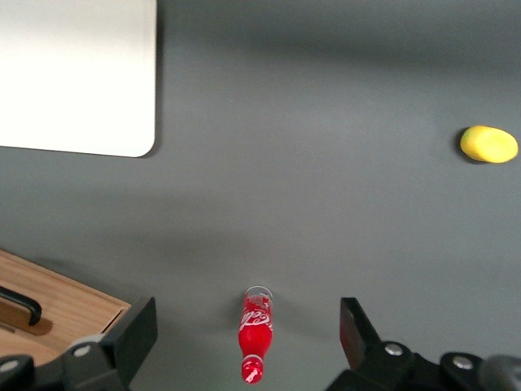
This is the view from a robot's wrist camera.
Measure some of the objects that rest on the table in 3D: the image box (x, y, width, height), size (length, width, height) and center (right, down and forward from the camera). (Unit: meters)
1. red coca-cola bottle: [239, 286, 34, 98]; [0.048, 0.032, 0.191]; [-0.007, 0.200, 0.486] m
2. yellow lemon: [460, 125, 59, 38]; [0.077, 0.051, 0.043]; [0.359, -0.081, 0.491] m

